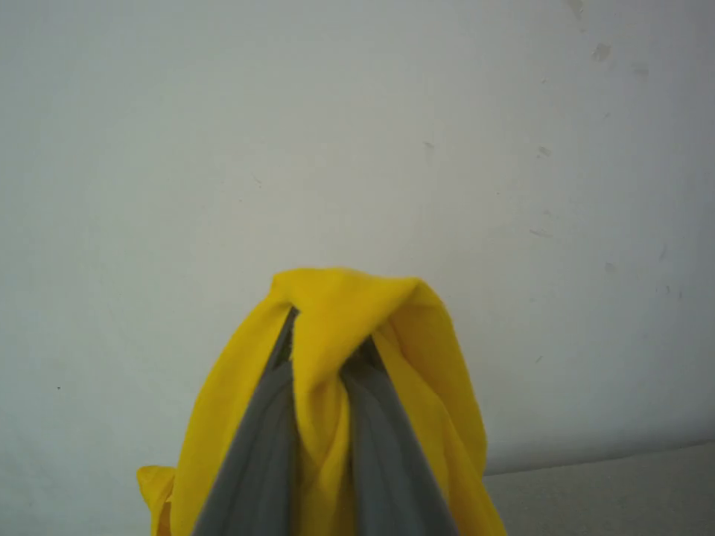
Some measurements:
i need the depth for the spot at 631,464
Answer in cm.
Roughly 56.8 centimeters from the viewpoint.
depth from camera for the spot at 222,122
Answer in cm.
It's roughly 38.1 centimeters from the lens.
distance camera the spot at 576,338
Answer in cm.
49.0 centimeters.
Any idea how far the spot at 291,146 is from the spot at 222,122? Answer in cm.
That's roughly 7.7 centimeters.
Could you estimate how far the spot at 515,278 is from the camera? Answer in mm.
Roughly 459 millimeters.
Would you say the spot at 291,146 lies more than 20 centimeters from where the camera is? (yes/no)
yes
